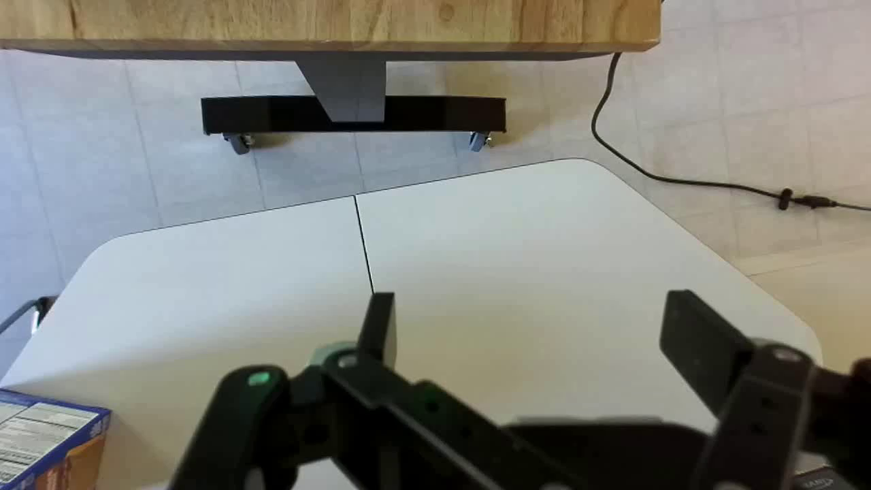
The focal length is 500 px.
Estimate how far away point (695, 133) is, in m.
1.443
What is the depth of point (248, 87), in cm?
126.3
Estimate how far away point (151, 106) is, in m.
1.244
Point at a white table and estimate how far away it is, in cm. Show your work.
Pixel: (584, 258)
Opposite edges: (14, 361), (754, 283)
Size in the image = sqrt((754 - 14)^2 + (361 - 283)^2) = 744 px
Physical size: about 70.4 cm
Distance = focal length * physical size / size in the image = 500 * 70.4 / 744 = 47.3 cm
